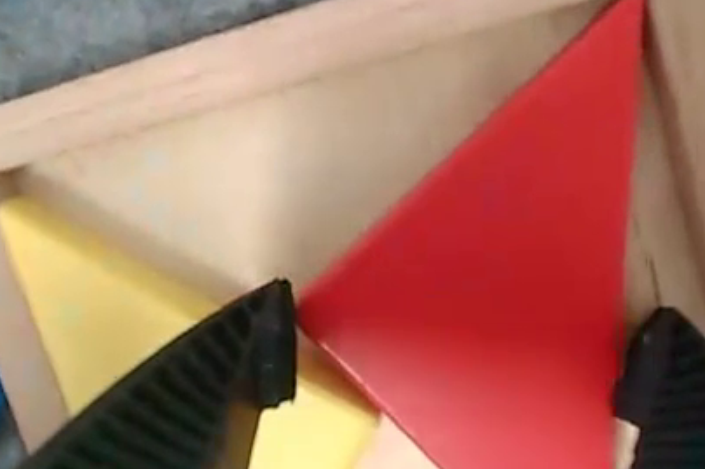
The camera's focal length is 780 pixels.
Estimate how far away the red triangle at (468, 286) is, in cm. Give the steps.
True size: about 4.3 cm
Endpoints: (323, 277), (621, 297)
Apparent size = sqrt((621 - 323)^2 + (297 - 277)^2) = 299 px
Depth = focal length * true size / apparent size = 780 * 4.3 / 299 = 11.2 cm
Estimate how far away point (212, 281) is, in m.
0.129
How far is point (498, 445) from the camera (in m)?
0.115
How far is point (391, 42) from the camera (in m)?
0.114
